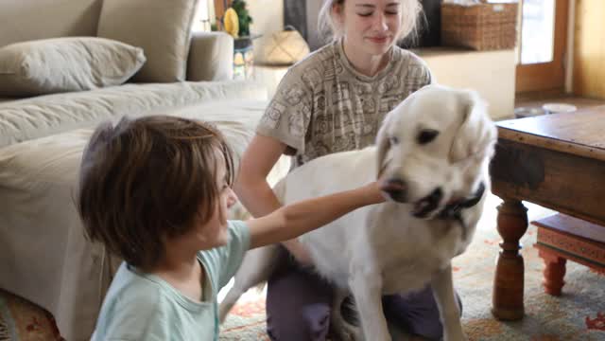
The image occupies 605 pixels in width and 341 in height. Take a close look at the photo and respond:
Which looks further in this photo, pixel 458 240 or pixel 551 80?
pixel 551 80

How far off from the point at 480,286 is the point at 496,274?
0.81 feet

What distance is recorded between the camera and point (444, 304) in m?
1.39

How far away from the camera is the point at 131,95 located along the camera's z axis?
233 centimetres

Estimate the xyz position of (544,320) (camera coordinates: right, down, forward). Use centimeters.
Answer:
(66, 41, 173)

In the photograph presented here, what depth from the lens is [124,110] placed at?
2236mm

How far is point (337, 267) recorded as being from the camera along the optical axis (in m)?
1.43

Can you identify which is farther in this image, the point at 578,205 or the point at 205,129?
the point at 578,205

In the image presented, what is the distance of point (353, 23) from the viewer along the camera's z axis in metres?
1.44

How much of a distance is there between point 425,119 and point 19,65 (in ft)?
5.68

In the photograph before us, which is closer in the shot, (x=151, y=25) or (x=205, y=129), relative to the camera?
(x=205, y=129)

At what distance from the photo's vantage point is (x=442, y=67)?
4.24 metres

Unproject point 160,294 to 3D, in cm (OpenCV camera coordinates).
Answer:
(-20, 17, 88)

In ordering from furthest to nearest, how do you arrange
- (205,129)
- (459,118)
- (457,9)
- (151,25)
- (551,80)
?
(551,80) > (457,9) > (151,25) > (459,118) > (205,129)

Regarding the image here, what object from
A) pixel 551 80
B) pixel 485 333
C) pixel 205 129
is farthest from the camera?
pixel 551 80

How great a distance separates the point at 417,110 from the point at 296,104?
0.40m

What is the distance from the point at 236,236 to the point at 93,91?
5.02ft

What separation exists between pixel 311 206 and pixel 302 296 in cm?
47

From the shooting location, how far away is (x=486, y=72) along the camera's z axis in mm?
4477

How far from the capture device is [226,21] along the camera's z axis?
12.2ft

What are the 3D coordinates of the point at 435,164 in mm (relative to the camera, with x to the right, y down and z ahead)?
(232, -11, 1103)

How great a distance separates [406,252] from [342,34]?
1.93ft

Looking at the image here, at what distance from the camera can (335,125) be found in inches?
58.9
